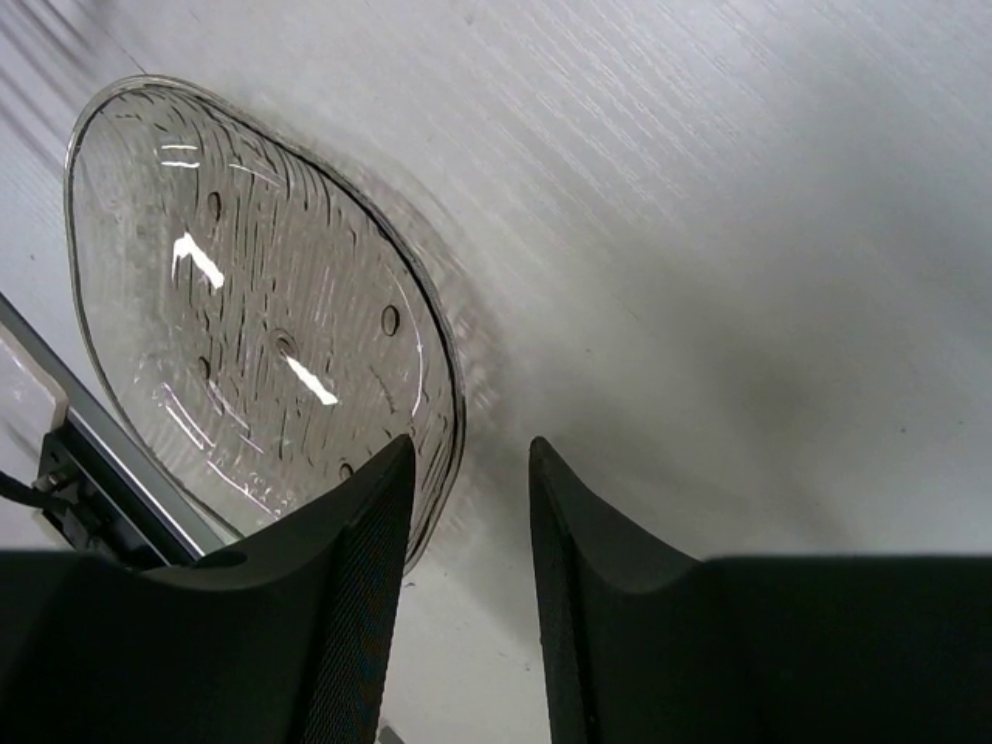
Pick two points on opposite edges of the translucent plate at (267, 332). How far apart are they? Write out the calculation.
Physical size: about 17.2 cm
Edges: (76, 127), (435, 518)
Size in the image = sqrt((435 - 76)^2 + (518 - 127)^2) = 531 px
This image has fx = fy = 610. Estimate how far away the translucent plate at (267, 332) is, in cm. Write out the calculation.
Distance from the camera = focal length * physical size / size in the image = 610 * 17.2 / 531 = 19.8 cm
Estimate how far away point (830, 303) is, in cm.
11.2
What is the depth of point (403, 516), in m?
0.128
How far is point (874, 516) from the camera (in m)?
0.124
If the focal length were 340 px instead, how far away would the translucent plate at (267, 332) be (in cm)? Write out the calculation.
Distance from the camera = focal length * physical size / size in the image = 340 * 17.2 / 531 = 11.0 cm
